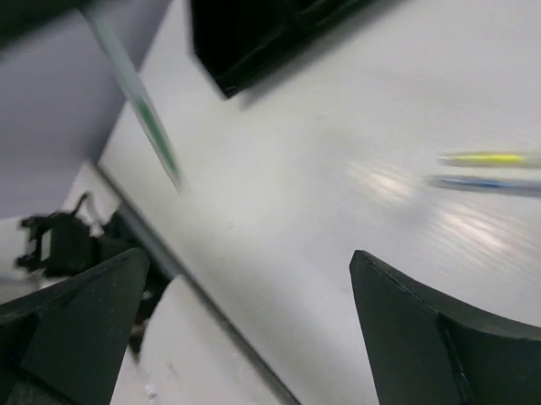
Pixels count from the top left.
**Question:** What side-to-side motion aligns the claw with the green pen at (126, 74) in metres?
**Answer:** left: 0.059 meters

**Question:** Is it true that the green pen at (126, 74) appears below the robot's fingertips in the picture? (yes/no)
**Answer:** no

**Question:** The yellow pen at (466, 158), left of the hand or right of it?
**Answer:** right

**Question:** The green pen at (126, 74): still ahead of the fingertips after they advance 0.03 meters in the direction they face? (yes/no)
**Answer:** yes

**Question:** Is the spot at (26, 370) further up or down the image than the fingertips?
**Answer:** down

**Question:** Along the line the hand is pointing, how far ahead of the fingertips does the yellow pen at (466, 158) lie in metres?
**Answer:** about 0.128 meters

